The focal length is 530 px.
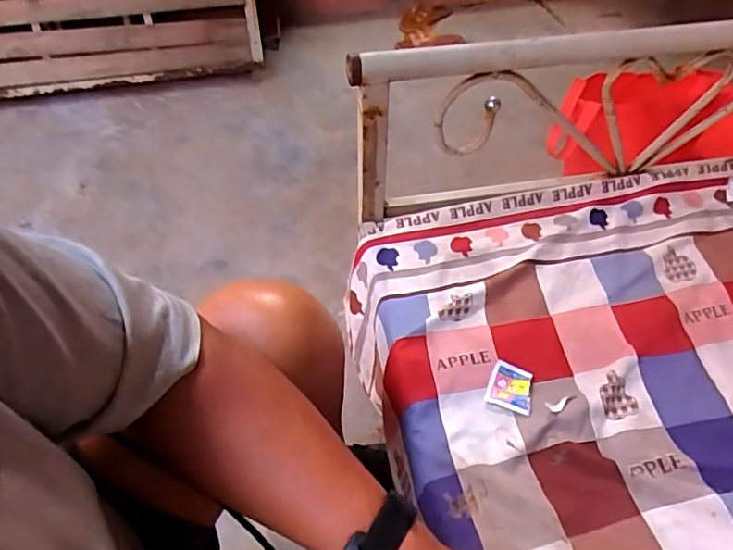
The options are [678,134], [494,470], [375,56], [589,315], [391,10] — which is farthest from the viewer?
[391,10]

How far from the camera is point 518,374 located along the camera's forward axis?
1.794ft

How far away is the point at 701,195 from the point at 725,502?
0.423 meters

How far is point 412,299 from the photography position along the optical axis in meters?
0.617

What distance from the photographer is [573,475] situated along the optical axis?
0.486 metres

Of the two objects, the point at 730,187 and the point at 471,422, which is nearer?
the point at 471,422

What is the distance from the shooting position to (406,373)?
0.550 m

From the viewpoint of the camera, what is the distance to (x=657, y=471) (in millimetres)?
482

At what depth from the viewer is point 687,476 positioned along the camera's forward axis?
1.568 ft

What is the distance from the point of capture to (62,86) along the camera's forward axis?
4.280ft

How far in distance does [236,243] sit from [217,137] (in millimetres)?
305

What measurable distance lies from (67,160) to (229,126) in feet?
1.271

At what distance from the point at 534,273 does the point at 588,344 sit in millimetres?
102

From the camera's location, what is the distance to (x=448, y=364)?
561 mm

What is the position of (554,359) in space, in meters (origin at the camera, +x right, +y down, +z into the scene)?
(0.200, 0.090, 0.567)

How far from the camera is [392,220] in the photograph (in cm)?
69.2

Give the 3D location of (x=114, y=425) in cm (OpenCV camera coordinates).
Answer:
(-15.2, 9.1, 32.2)

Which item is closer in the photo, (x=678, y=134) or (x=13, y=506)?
(x=13, y=506)

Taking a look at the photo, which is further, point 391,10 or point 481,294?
point 391,10

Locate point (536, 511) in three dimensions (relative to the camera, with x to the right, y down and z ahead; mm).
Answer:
(147, 205, 463)

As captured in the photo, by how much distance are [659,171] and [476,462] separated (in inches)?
19.67

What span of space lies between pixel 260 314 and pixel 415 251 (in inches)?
10.97

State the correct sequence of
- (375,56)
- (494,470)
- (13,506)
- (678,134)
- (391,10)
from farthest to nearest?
(391,10)
(678,134)
(375,56)
(494,470)
(13,506)
